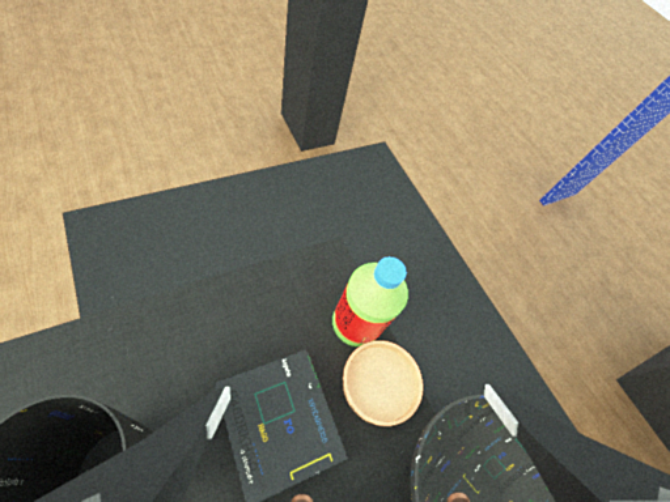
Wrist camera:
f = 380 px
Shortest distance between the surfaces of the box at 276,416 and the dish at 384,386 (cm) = 2.7
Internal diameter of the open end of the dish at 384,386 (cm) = 9.2
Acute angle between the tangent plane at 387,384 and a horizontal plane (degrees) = 0
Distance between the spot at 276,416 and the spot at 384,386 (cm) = 13.9
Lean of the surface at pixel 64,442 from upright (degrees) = 2
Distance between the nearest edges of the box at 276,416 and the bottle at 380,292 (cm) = 5.1
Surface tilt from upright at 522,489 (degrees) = 52
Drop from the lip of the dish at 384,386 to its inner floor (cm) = 1.3
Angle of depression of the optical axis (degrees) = 58
